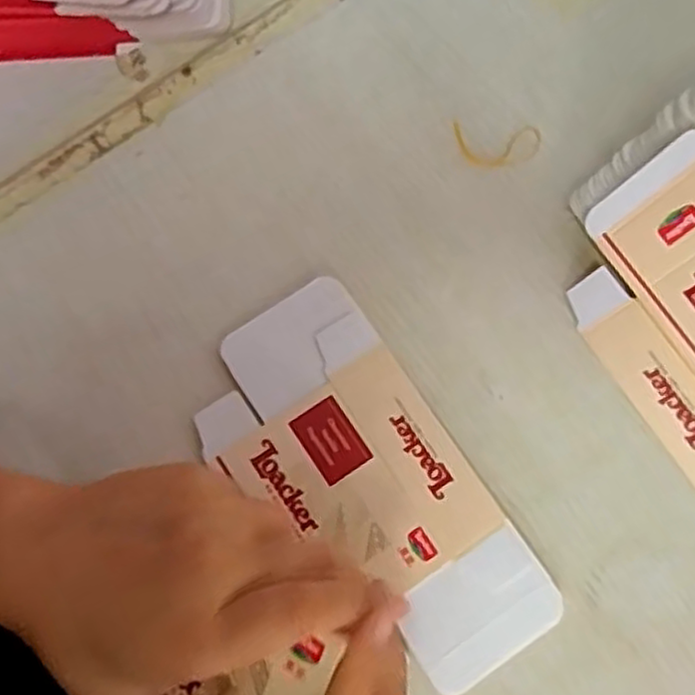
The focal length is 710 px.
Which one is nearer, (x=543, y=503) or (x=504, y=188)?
(x=543, y=503)

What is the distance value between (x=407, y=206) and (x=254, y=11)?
14.6cm

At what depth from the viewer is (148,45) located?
15.53 inches

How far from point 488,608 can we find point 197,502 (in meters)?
0.144

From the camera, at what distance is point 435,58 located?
0.394 m

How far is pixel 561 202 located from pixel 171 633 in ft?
0.901

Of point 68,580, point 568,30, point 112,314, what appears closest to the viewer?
point 68,580

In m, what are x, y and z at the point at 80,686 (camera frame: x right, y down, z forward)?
(-0.092, 0.118, 0.248)

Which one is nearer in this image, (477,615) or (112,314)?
(477,615)

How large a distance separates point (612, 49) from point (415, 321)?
192mm

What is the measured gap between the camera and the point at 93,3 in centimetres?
36.6

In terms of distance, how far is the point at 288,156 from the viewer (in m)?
0.377

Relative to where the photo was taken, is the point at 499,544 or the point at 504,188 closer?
the point at 499,544

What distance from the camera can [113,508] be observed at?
26.1cm

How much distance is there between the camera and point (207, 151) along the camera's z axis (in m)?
0.379

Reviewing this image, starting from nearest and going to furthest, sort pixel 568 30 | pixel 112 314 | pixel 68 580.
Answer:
pixel 68 580 < pixel 112 314 < pixel 568 30

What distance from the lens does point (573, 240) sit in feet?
1.191

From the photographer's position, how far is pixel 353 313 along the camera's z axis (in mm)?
350

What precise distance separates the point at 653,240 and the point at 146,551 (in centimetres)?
26.1

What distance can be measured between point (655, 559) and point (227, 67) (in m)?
0.337

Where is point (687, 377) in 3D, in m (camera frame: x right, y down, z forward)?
(0.163, 0.014, 0.335)

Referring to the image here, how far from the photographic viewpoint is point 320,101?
0.388 metres

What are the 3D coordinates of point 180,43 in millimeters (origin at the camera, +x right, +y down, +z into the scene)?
(-91, -167, 395)
